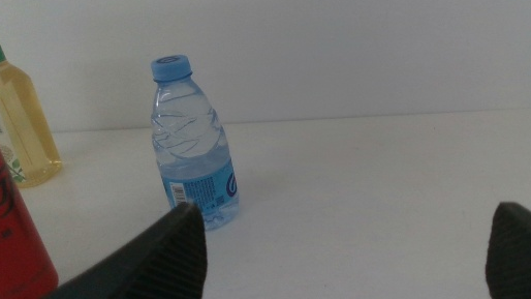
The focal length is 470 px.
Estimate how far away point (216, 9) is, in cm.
60.8
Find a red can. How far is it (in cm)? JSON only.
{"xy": [25, 277], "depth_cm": 34.1}
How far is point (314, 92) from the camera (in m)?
0.644
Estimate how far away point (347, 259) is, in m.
0.387
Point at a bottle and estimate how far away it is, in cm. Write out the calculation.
Location: (194, 163)
Endpoints: (171, 56), (209, 229)
Size in the image = √((209 − 171)² + (229 − 56)²) = 177 px
Actual size ≈ 16.3 cm
Depth = focal length × actual size / size in the image = 470 × 16.3 / 177 = 43.3 cm
